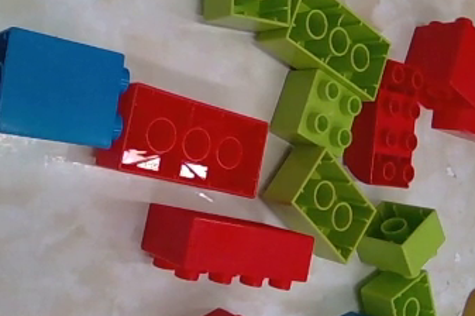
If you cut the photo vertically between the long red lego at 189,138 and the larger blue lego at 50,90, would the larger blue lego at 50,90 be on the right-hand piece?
No
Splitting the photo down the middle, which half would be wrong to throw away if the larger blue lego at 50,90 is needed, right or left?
Left
